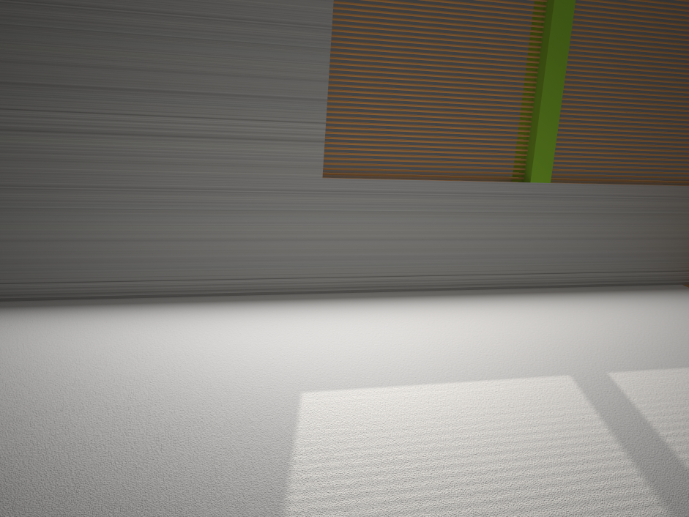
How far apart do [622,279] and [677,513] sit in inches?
92.9

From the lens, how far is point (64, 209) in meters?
3.20

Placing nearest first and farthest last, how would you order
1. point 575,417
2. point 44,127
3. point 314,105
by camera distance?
point 575,417 → point 44,127 → point 314,105

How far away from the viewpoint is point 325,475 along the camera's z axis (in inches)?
83.5

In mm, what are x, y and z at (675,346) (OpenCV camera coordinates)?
(1672, 438, 3341)

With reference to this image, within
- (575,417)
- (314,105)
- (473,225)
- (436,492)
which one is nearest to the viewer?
(436,492)

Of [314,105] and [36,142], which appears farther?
[314,105]

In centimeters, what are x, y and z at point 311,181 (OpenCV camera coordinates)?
(-18, -42, 348)

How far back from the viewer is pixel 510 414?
8.45 feet

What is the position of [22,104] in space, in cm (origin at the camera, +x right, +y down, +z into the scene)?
(-153, -73, 300)

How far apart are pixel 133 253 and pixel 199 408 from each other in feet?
3.99

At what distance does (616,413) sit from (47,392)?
2203mm

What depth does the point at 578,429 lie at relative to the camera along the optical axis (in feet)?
8.21

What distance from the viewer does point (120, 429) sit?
2280 mm

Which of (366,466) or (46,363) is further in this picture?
(46,363)

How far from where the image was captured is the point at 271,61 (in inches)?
127

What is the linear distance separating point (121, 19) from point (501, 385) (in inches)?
95.1

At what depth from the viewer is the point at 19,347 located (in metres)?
2.80

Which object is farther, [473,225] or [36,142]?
[473,225]

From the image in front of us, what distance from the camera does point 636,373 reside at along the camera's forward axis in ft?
9.86

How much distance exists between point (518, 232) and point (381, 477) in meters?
2.18

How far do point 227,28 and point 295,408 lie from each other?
1861mm

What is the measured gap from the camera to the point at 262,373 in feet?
8.98
